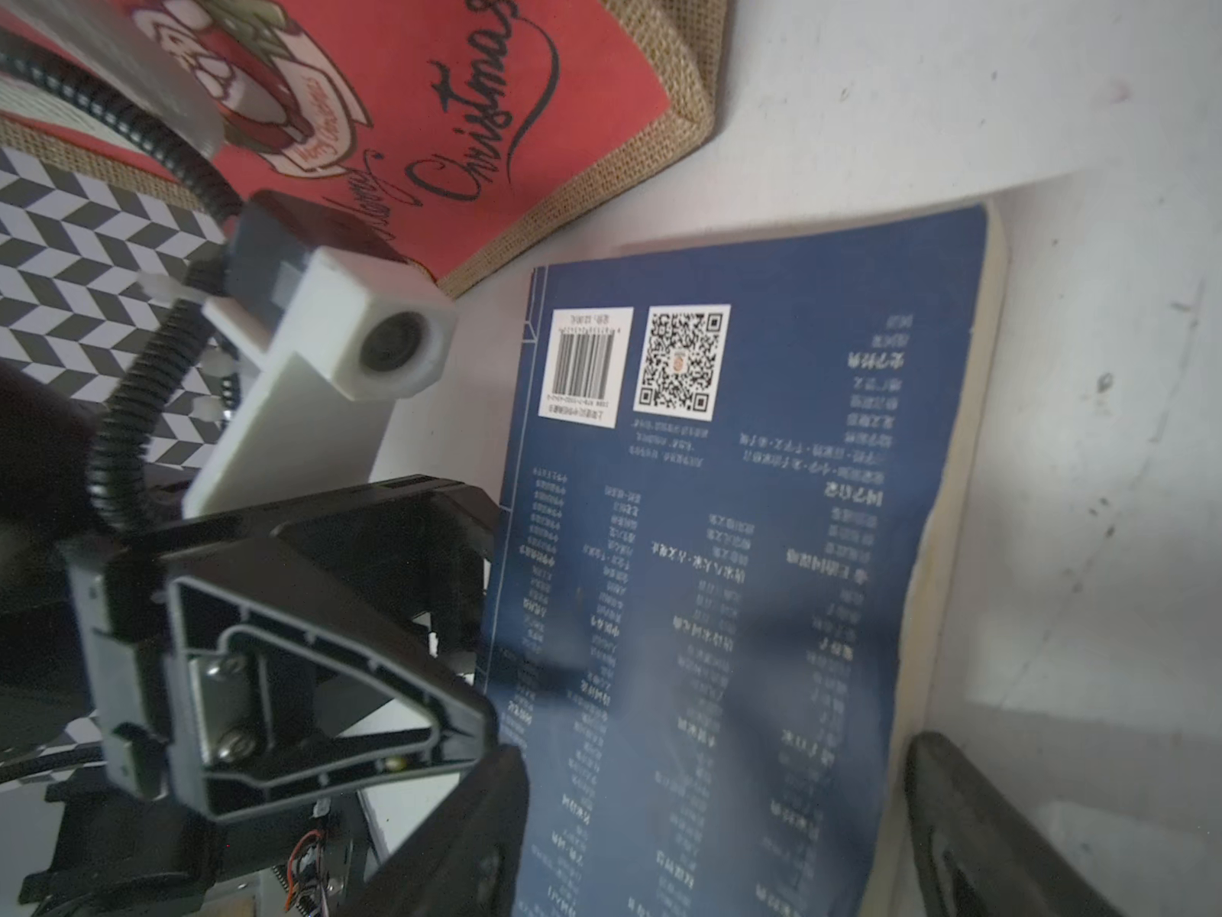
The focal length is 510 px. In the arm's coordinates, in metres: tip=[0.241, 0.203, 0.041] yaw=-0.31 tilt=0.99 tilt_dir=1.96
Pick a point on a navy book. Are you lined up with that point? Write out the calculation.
Navy book: at (746, 515)
Spot straight below the gripper: (723, 747)
Gap right in the image ≈ 0.009 m
Gap up in the image ≈ 0.044 m
Image right, in the arm's axes = (cos(yaw), sin(yaw)) = (cos(-0.31), sin(-0.31)) = (0.952, -0.305)
Image up, in the arm's axes = (-sin(yaw), cos(yaw)) = (0.305, 0.952)
Move = gap right × image right + gap up × image up = 0.009 × (0.952, -0.305) + 0.044 × (0.305, 0.952) = (0.022, 0.039) m
Goal = tip + move = (0.241, 0.203) + (0.022, 0.039) = (0.263, 0.242) m
Length of the move = √(0.022² + 0.039²) = 0.045 m
Lined up (within 0.02 m)? 0.045 ≥ 0.02, so no
